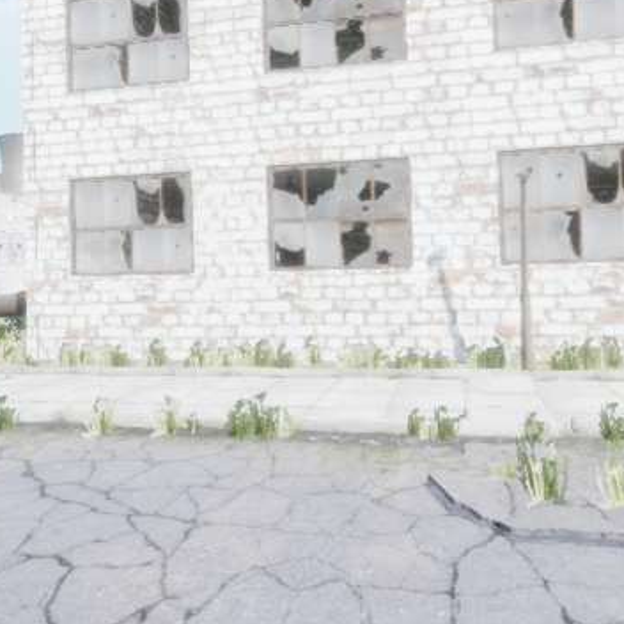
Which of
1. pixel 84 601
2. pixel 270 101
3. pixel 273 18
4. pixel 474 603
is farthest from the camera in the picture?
pixel 273 18

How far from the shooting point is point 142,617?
3.24 m

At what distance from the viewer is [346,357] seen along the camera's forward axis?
32.9 feet

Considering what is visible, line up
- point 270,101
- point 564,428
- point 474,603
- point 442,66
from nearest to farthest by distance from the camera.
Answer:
point 474,603, point 564,428, point 442,66, point 270,101

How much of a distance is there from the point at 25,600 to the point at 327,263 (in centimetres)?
1766

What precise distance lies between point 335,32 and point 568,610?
20.5m

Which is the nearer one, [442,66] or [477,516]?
[477,516]

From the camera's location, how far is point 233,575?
360 cm

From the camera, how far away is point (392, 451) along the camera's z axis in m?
5.72

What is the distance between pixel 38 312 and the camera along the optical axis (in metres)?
12.9

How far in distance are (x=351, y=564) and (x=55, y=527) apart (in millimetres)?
2231

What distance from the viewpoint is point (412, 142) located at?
10.5 meters

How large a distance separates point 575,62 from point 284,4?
12999 mm

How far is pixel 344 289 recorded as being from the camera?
1106cm

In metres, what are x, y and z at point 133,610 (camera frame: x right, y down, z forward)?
(-0.95, 1.59, 3.31)

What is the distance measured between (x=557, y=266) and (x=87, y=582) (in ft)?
29.4

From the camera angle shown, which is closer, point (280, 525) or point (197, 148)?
point (280, 525)

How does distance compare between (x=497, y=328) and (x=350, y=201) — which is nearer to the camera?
(x=497, y=328)

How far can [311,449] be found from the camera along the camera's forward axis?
5.90 metres

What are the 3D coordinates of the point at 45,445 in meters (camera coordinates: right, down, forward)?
(-2.84, 1.40, 6.46)

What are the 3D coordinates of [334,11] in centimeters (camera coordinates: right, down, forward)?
(84, -1118, 2004)

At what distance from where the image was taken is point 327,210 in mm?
20449

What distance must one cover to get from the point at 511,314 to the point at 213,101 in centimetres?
727
